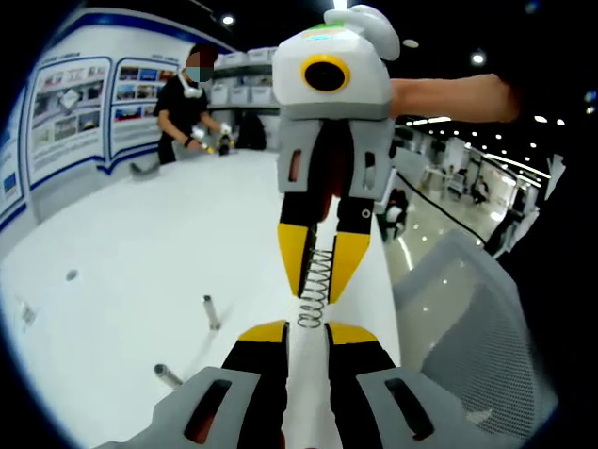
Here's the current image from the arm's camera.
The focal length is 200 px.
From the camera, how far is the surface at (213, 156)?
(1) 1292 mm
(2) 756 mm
(1) 1292 mm
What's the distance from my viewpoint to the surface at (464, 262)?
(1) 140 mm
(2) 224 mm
(2) 224 mm
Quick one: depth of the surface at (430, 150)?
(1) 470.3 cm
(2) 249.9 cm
(1) 470.3 cm
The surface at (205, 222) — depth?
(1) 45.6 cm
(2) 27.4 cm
(1) 45.6 cm
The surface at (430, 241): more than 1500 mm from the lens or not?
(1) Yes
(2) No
(1) Yes
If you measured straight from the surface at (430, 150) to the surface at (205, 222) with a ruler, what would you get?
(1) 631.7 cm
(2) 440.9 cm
(1) 631.7 cm
